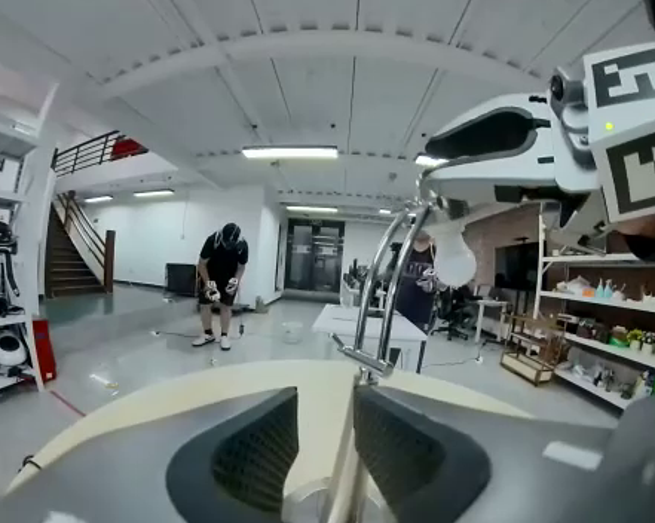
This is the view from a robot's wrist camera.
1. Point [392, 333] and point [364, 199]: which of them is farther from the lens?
Point [364, 199]
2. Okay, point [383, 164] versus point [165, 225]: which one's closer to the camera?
Point [383, 164]
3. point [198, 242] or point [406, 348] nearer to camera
Point [406, 348]
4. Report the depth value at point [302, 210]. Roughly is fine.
5.0 m
